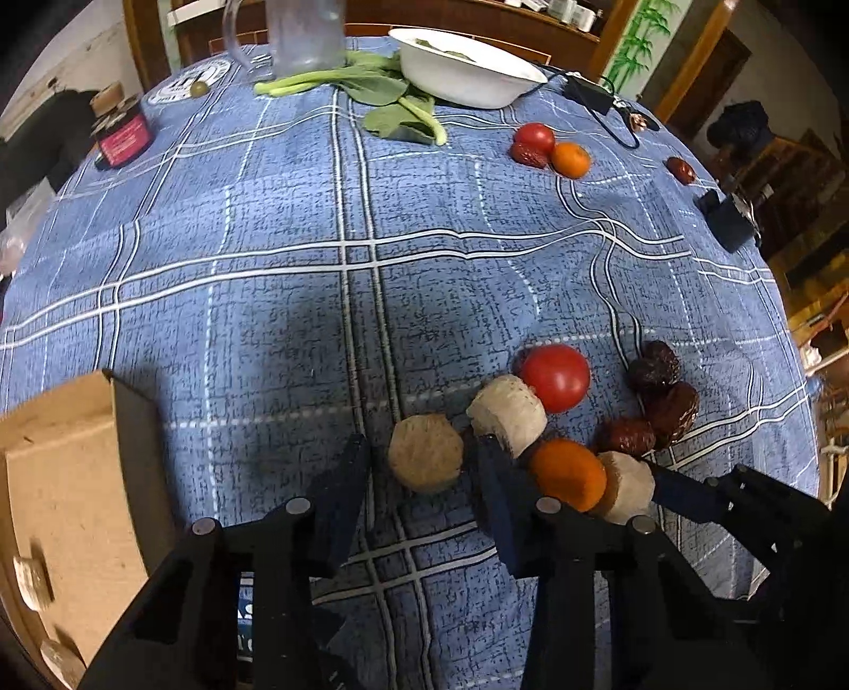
> To pan the camera from the tan round chunk at (424, 459) toward the pale cylinder chunk at (626, 485), which way should it turn, right or left?
right
> If the pale cylinder chunk at (626, 485) drifted to the right in the image, would it gain clearance from the tan round chunk at (424, 459)?
yes
> If the photo is trimmed a little at a time from the top, which of the red tomato at (554, 377) or the pale cylinder chunk at (626, 485) gets cut off first?
the red tomato
